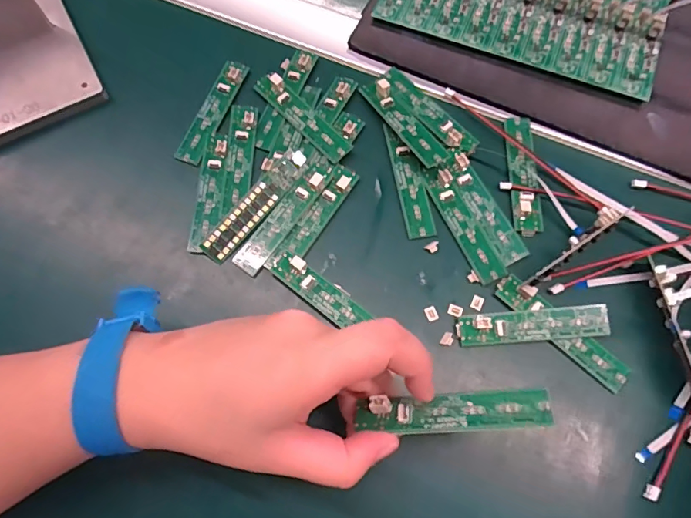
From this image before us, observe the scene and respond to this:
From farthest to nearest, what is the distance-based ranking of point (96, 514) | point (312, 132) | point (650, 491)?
point (312, 132) > point (650, 491) > point (96, 514)

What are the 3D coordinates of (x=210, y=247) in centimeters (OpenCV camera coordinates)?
(-8.2, -0.7, 28.0)

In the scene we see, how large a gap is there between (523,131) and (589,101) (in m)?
0.050

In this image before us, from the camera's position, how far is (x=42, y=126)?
0.307m

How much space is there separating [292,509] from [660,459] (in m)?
0.195

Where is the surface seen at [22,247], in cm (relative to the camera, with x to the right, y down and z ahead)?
(-20.1, -0.7, 28.3)

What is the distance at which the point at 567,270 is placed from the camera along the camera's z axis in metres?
0.281

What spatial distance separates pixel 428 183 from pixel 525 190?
60mm

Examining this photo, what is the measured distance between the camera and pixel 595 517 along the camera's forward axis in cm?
24.6

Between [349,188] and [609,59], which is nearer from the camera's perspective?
[349,188]

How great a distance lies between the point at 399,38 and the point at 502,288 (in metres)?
0.192

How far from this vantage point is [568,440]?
0.843 feet

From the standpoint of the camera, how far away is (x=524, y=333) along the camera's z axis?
0.887 feet

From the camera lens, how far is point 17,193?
29.4cm

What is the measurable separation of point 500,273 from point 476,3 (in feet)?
0.669

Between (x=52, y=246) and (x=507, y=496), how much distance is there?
300 millimetres

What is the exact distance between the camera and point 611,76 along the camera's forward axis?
32.4 cm

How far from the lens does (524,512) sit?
24.5 cm

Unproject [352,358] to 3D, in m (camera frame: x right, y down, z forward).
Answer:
(0.002, 0.036, 0.170)

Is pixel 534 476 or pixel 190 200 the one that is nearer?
pixel 534 476

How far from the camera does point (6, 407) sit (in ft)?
0.647

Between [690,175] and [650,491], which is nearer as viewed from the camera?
[650,491]

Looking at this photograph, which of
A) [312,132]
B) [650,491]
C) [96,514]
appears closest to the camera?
[96,514]
